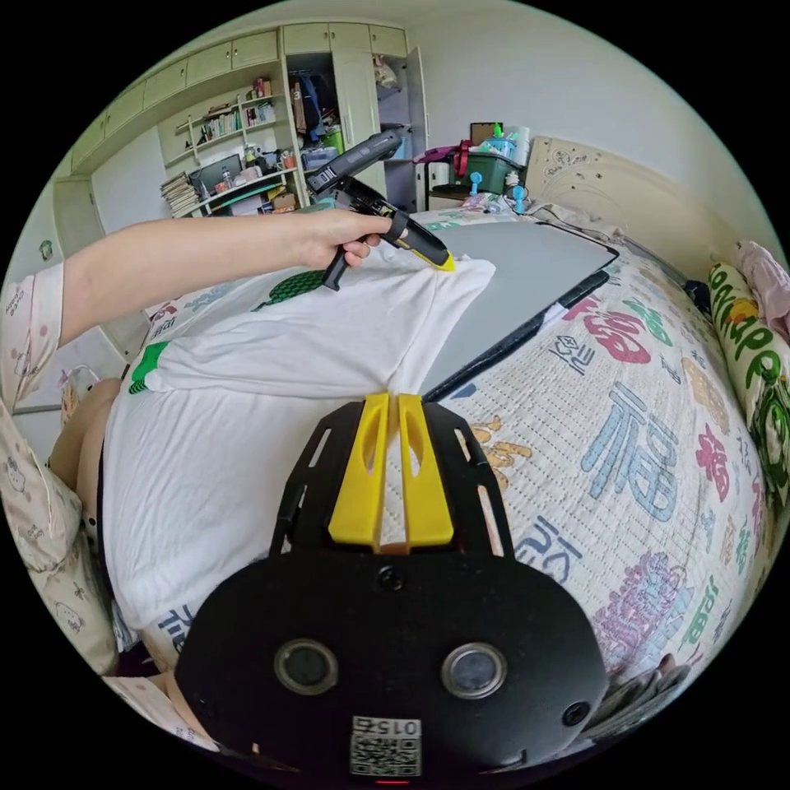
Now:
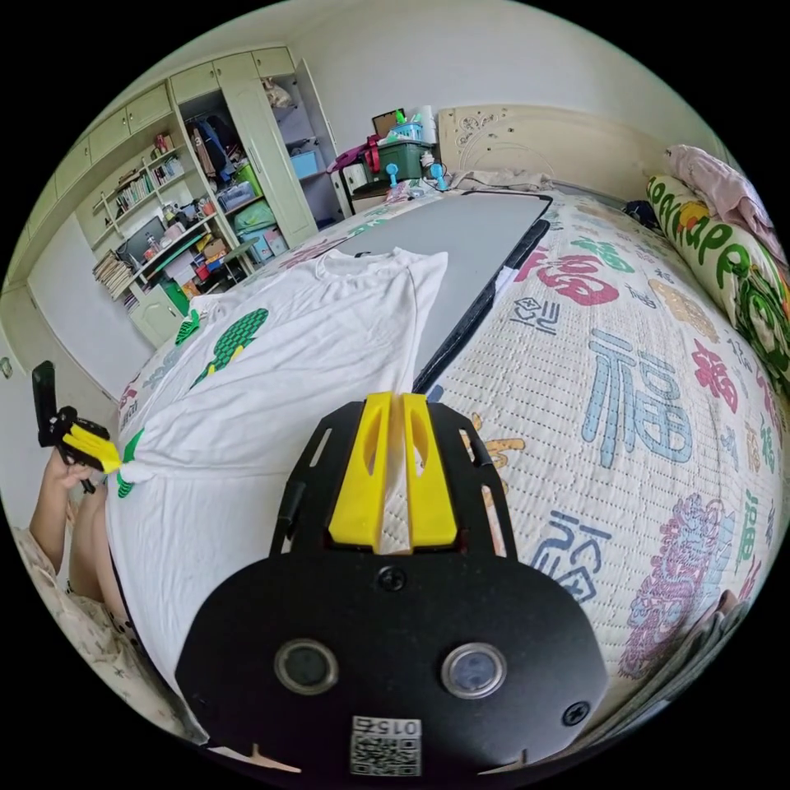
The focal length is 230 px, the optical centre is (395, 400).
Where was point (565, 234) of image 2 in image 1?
[620, 291]
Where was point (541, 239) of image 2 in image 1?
[596, 289]
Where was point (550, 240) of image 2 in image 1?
[605, 293]
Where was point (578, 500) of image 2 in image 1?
[562, 515]
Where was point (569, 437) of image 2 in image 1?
[570, 461]
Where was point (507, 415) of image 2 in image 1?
[523, 426]
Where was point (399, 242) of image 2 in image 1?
[467, 250]
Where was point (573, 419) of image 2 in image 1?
[578, 448]
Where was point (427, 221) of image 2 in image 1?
[497, 239]
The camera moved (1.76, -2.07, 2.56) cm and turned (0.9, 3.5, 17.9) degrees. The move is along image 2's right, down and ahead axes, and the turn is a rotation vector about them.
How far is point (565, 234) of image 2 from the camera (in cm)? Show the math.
In image 1: (620, 291)
Lens distortion: too large to triangulate
Estimated depth ≈ 38.3 cm
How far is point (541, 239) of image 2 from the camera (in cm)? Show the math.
In image 1: (596, 289)
Lens distortion: too large to triangulate
Estimated depth ≈ 36.6 cm
